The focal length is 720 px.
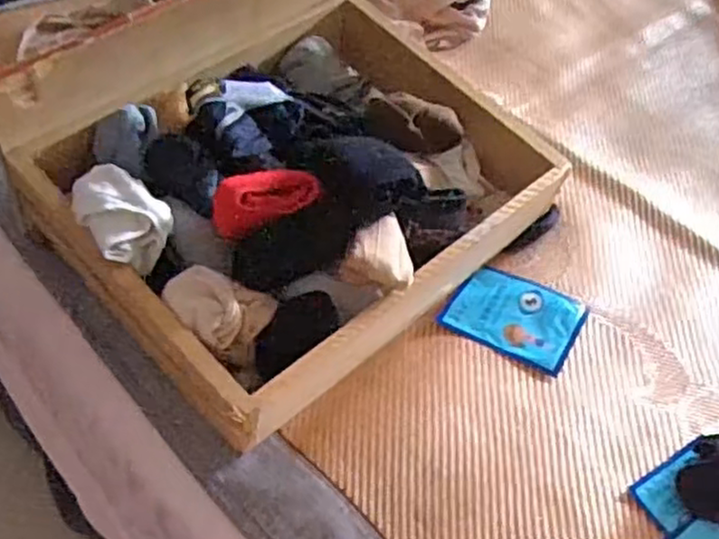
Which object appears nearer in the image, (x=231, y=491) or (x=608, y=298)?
(x=231, y=491)

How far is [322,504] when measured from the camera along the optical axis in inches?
19.51

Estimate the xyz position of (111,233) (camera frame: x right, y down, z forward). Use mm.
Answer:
(-176, -25, 512)

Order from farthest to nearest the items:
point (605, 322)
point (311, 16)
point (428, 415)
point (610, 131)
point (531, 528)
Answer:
point (610, 131) > point (311, 16) > point (605, 322) > point (428, 415) > point (531, 528)

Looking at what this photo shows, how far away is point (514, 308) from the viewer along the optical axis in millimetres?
623

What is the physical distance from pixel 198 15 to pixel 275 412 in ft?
1.119

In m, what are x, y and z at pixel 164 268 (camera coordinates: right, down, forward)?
(-0.151, 0.000, 0.555)

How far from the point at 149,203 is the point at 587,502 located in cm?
38.6

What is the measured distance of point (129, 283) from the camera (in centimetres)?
51.7

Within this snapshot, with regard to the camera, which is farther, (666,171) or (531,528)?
(666,171)

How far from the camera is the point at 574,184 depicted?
2.364 feet

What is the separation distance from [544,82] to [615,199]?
214 mm

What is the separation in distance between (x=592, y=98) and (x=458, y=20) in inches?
7.25

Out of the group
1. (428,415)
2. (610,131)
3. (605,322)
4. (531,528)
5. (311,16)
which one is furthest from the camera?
(610,131)

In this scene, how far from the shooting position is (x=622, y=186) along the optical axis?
73.3cm

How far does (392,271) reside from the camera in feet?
1.716

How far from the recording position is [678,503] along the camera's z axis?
0.508 m

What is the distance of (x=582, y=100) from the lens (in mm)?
852

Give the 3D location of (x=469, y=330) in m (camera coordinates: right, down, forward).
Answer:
(0.092, 0.052, 0.604)

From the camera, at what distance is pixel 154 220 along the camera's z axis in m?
0.527

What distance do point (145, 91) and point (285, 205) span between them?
0.179m

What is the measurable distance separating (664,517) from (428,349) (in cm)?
21.3

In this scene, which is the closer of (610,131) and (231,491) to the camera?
(231,491)
